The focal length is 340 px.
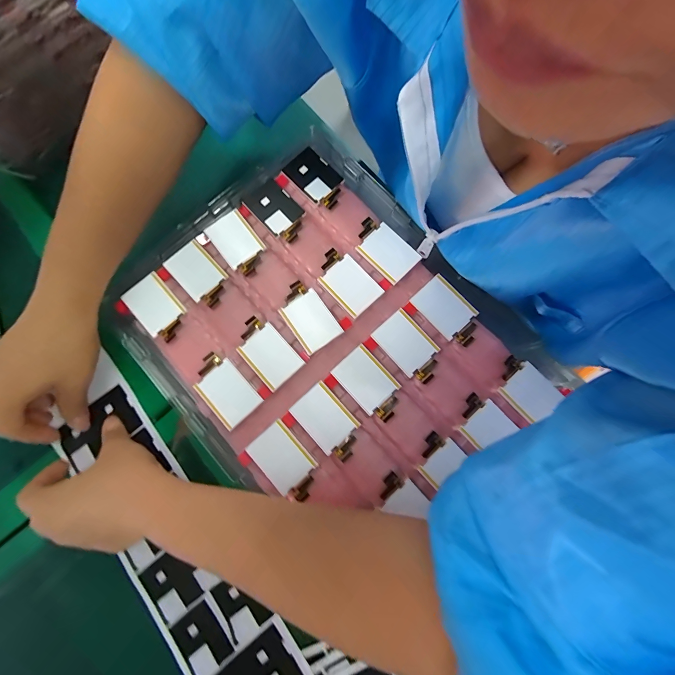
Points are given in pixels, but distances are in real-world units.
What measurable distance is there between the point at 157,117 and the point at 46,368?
207 mm

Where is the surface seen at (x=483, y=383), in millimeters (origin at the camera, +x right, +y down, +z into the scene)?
(117, 37, 270)

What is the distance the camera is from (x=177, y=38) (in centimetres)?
20.9

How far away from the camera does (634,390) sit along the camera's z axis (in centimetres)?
14.3

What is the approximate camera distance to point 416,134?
177 mm

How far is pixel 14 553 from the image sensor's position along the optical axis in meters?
0.276

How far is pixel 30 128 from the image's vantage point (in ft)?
1.074

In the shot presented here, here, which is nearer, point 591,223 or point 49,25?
point 591,223

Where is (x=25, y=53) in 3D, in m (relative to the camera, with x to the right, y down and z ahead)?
(-0.264, -0.240, 0.284)

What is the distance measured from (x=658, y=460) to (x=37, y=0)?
48.4 centimetres

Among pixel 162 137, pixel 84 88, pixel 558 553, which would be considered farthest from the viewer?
pixel 84 88

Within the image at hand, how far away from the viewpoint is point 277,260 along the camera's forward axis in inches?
11.54

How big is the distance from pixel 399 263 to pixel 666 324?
7.05 inches

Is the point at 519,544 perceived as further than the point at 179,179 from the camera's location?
No

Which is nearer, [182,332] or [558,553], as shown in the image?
[558,553]

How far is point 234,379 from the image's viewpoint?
27.1 cm

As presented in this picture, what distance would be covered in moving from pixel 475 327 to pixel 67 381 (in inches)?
12.79

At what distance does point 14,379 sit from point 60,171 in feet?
0.815

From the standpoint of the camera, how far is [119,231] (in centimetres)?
26.6

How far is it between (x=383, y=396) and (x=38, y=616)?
12.87 inches

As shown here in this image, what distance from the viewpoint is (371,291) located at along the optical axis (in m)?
0.282

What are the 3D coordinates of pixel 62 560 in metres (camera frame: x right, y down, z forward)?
(-0.224, 0.182, 0.273)

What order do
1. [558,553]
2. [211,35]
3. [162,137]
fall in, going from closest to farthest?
[558,553] < [211,35] < [162,137]
